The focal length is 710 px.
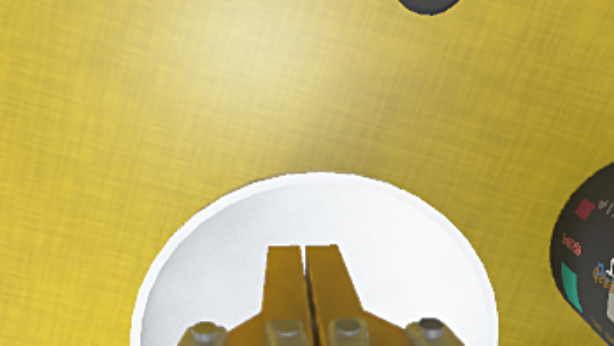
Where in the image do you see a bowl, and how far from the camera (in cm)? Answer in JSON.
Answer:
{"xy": [376, 250], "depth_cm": 24.6}

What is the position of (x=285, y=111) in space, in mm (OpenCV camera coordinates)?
(-8, -20, 233)

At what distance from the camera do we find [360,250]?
246 millimetres

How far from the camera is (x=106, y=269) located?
0.244 meters

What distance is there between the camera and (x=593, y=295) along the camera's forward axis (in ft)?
0.729

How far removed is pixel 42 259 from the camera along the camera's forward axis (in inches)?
9.46

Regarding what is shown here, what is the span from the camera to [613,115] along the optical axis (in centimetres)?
24.5

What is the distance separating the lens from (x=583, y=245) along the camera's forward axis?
23.0 cm

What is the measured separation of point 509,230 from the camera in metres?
0.254

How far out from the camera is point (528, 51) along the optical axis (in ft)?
0.773
